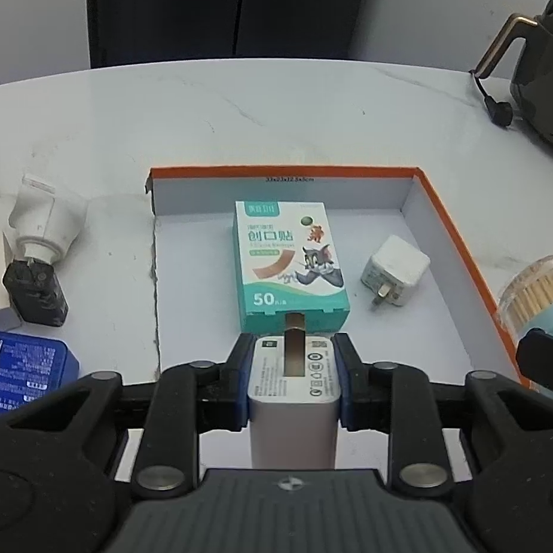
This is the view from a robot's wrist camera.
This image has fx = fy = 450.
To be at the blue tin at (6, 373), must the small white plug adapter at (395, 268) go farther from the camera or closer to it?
closer
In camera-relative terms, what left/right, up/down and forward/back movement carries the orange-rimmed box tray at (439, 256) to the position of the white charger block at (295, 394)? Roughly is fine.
12 cm to the left; 3 cm down; 25 cm back
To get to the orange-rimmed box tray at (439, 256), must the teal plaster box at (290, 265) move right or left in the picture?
right
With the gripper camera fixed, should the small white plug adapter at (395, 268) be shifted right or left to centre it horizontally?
left
